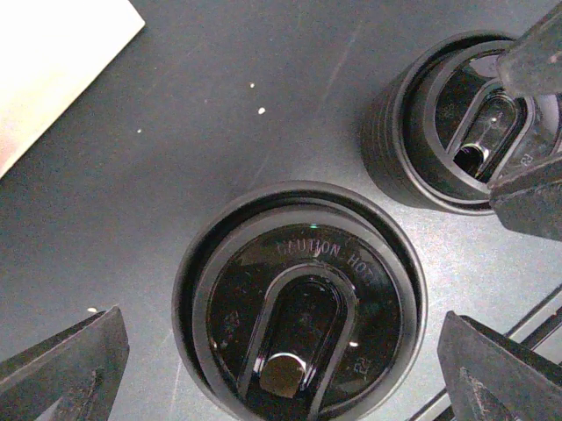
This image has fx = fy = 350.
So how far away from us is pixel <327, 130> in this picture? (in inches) About 8.9 inches.
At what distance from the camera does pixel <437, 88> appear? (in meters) Roughly 0.152 meters from the viewpoint.
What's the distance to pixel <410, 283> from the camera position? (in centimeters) 10.7 centimeters or so.
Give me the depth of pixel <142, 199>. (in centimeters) About 22.3 centimeters.
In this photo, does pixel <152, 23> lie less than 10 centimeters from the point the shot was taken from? no
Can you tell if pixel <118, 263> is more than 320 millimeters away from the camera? no
